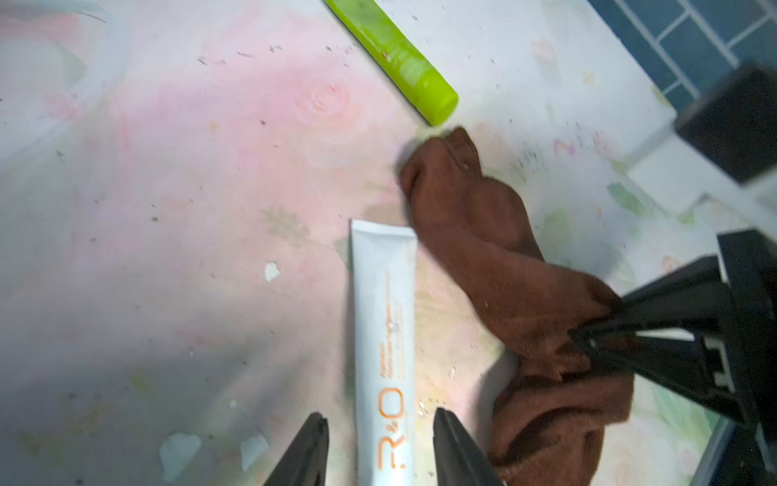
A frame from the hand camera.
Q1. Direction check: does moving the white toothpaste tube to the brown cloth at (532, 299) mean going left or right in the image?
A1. right

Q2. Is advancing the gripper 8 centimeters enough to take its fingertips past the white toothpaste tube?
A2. no

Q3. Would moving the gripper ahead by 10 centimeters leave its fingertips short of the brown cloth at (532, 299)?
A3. no

